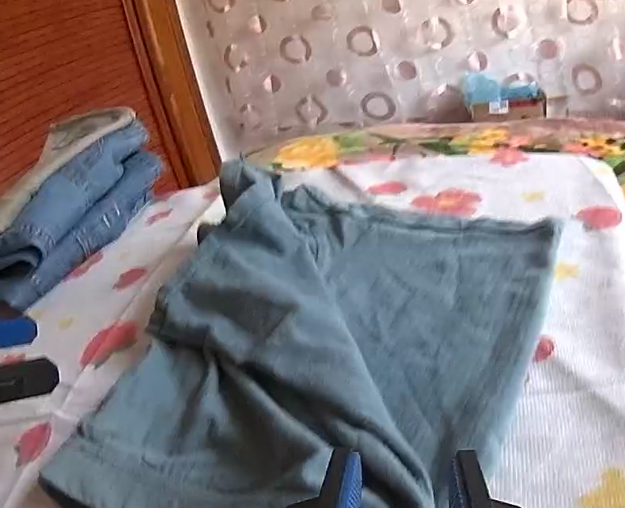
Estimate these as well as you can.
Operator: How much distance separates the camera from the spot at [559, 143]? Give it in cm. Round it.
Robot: 126 cm from the camera.
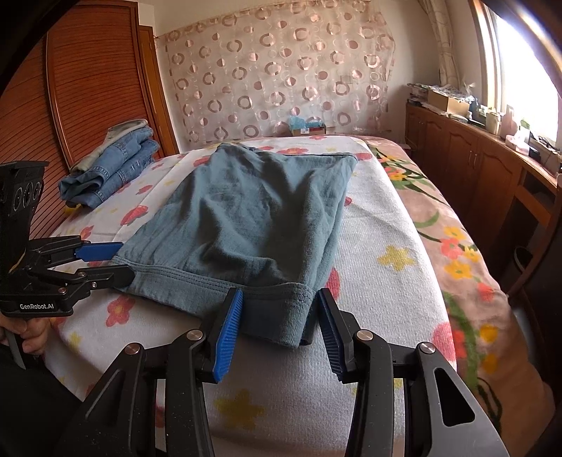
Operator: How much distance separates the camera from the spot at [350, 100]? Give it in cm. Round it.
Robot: 178 cm from the camera.
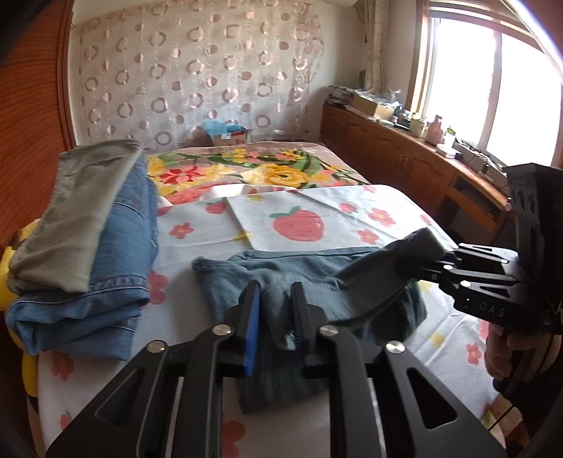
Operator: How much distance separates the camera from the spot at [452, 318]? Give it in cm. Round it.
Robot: 22 cm from the camera.
